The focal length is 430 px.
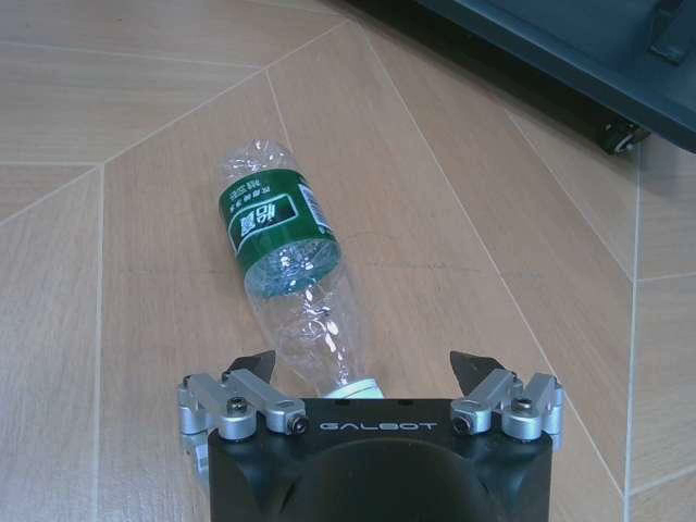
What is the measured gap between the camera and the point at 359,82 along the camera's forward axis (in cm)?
45.9

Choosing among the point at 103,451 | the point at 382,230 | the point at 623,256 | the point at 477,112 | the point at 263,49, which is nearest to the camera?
the point at 103,451

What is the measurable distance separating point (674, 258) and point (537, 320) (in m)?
0.215

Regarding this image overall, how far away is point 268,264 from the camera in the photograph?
0.233 metres

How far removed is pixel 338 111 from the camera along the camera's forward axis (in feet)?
1.367

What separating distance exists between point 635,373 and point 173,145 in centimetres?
39.7

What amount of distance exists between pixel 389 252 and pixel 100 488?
0.746 ft

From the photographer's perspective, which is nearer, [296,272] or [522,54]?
[296,272]

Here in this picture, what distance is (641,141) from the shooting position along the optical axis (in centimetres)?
55.7

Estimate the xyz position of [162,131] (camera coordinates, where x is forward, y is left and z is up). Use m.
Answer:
(0.336, 0.143, 0.106)

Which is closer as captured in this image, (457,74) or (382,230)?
(382,230)

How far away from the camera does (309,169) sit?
1.170ft

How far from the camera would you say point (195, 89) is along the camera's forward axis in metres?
0.377

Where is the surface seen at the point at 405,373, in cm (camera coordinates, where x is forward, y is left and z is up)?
(27.0, -4.0, -6.9)

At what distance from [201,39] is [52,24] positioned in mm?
126

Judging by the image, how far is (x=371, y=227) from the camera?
1.104 feet

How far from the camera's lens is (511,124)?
494 mm

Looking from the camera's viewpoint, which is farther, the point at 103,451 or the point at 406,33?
the point at 406,33

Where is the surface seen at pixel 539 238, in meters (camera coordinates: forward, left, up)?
(0.386, -0.179, 0.023)

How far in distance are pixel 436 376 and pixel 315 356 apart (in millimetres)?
90

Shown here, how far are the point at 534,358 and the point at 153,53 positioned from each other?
1.367ft

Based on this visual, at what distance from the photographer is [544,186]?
437 millimetres

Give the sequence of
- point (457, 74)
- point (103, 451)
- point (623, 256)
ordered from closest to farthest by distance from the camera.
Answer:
point (103, 451) → point (623, 256) → point (457, 74)
